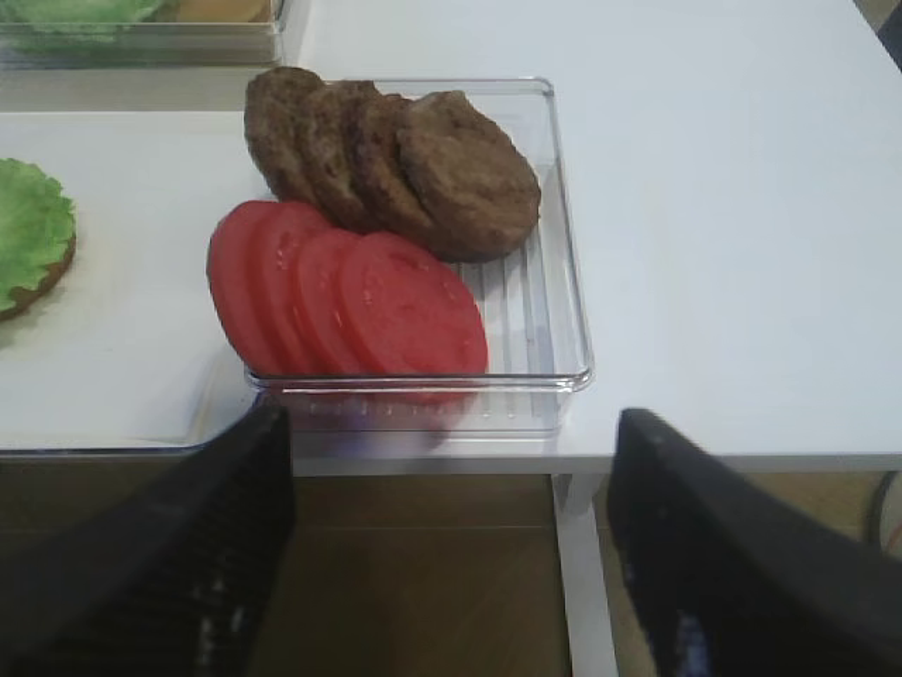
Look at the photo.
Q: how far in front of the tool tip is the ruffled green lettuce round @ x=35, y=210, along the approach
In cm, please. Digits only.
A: 23.8
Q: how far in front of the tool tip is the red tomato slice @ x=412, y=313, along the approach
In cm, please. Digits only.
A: 17.2
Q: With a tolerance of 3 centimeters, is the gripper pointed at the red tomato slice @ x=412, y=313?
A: nope
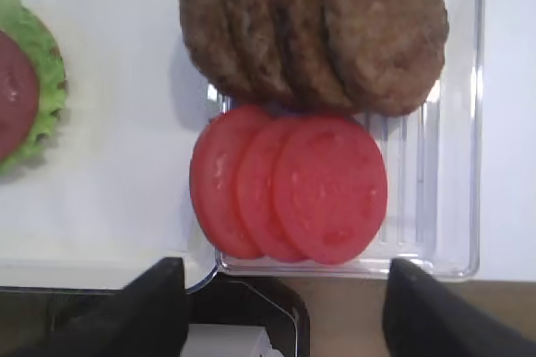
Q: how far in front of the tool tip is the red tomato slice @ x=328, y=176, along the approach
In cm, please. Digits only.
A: 12.7
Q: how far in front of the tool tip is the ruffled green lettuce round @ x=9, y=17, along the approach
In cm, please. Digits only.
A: 17.5
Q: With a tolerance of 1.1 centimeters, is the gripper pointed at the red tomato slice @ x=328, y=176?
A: nope
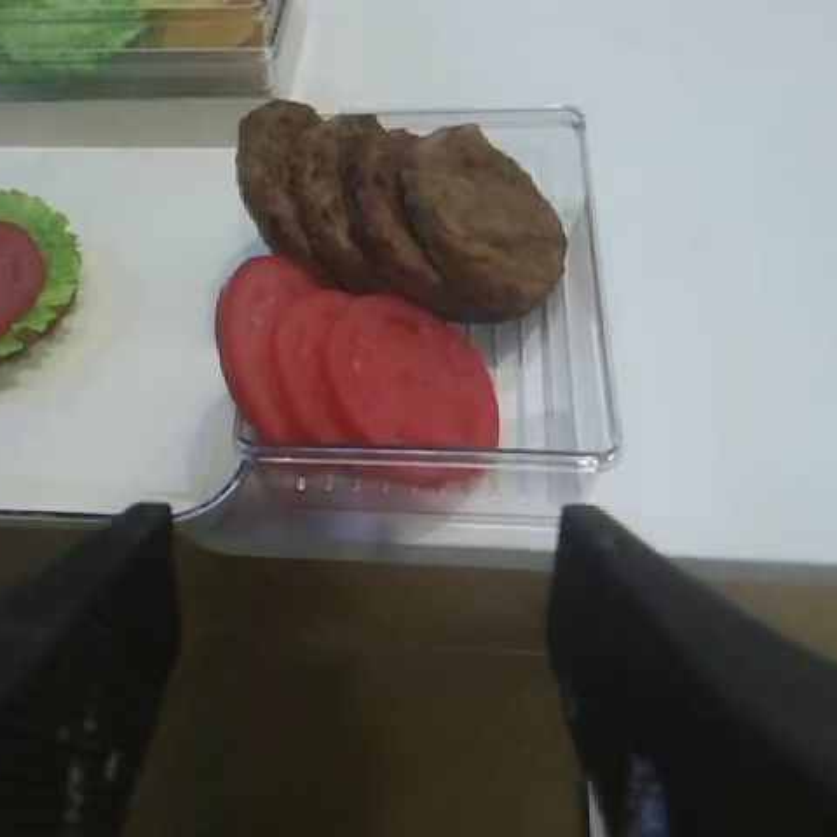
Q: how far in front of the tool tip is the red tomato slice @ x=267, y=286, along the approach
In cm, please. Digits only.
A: 20.6
